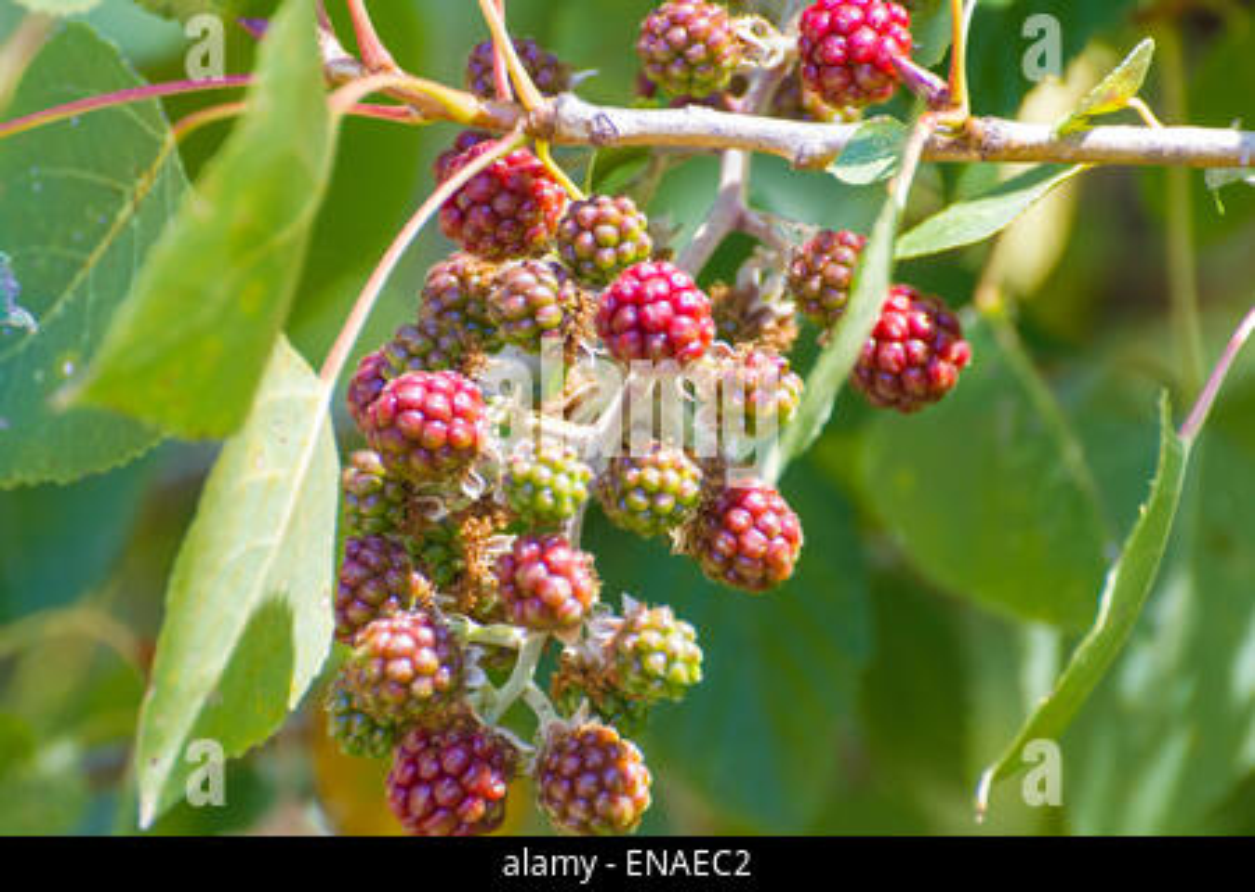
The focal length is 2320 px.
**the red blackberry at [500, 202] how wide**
Approximately 1.3 centimetres.

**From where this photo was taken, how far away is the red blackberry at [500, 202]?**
Approximately 26.7 centimetres.

